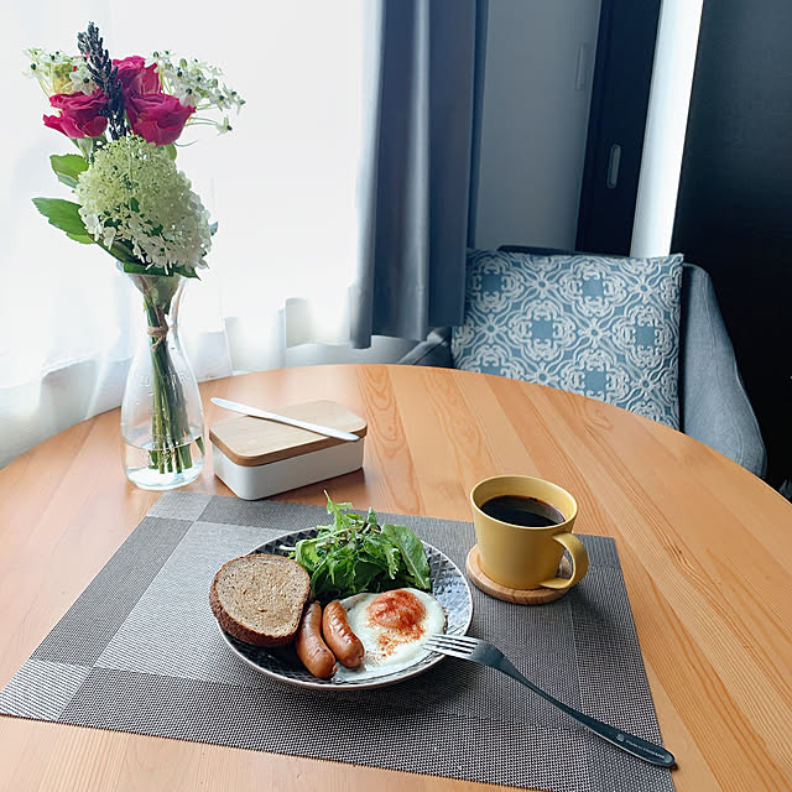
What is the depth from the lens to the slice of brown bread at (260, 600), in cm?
72.3
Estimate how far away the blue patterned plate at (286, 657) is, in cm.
68.2
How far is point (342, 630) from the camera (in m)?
0.675
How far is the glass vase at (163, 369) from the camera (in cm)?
99.3
